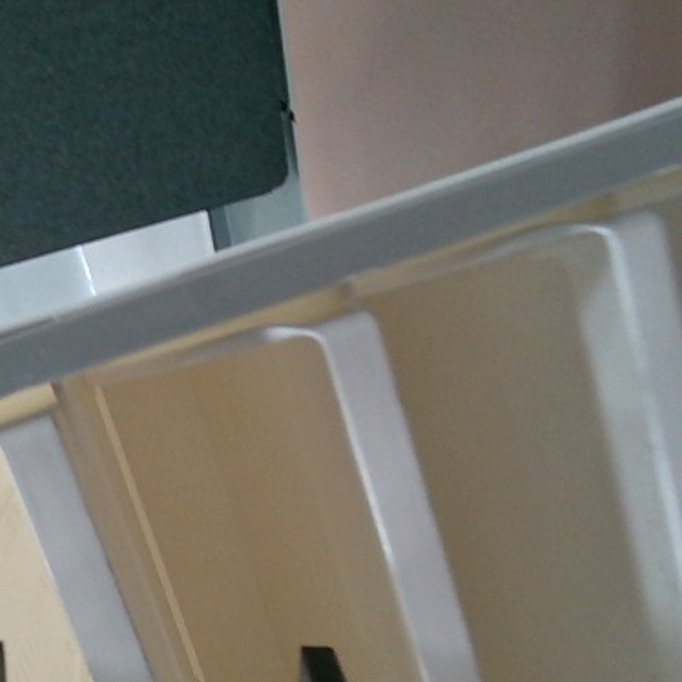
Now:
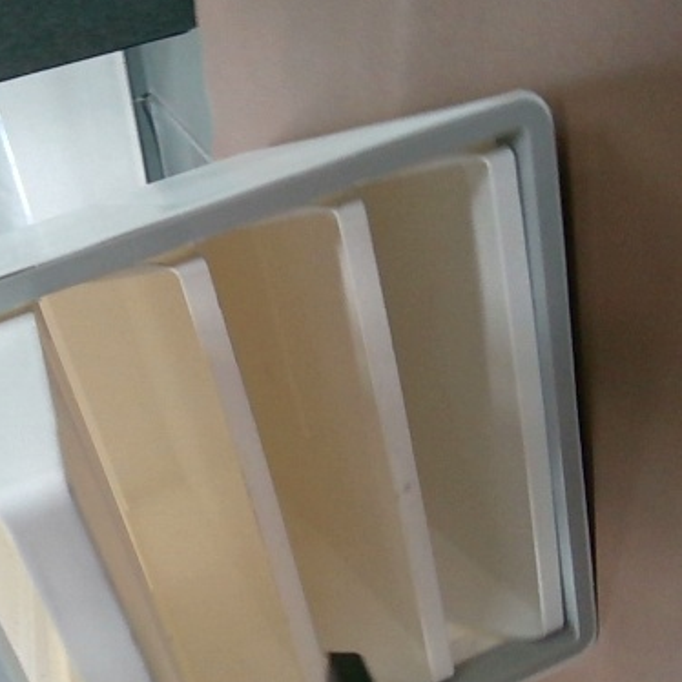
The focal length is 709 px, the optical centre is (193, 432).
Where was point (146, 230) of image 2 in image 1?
[272, 252]
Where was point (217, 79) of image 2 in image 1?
[321, 184]
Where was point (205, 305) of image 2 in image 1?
[377, 399]
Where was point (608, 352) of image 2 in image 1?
out of view
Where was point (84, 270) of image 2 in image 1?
[153, 328]
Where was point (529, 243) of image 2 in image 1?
out of view
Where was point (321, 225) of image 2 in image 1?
[562, 271]
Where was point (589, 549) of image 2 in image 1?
out of view
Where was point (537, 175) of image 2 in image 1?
out of view
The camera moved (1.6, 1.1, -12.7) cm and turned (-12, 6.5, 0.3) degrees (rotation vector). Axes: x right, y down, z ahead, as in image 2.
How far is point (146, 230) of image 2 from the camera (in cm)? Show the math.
In image 1: (272, 252)
Lens distortion: small
Corrected for the turn = (272, 252) rotated by (12, -6.5, -0.3) degrees = (193, 84)
Disparity in y = 84 - 230 = -146 px
Pixels from centre = 84 - 432 = -348 px
Depth = (focal length * move down - pixels from centre * move ahead) / disparity = (709 * 1.1 - (-348) * (-12.7)) / (-146) = (779.9 - 4419.6) / (-146) = -3639.7 / (-146) = 24.9 cm
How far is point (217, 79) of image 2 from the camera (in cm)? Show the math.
In image 1: (321, 184)
Lens distortion: small
Corrected for the turn = (321, 184) rotated by (12, -6.5, -0.3) degrees = (246, 6)
Disparity in y = 6 - 79 = -73 px
Pixels from centre = 6 - 432 = -426 px
Depth = (focal length * move down - pixels from centre * move ahead) / disparity = (709 * 1.1 - (-426) * (-12.7)) / (-73) = (779.9 - 5410.2) / (-73) = -4630.3 / (-73) = 63.4 cm
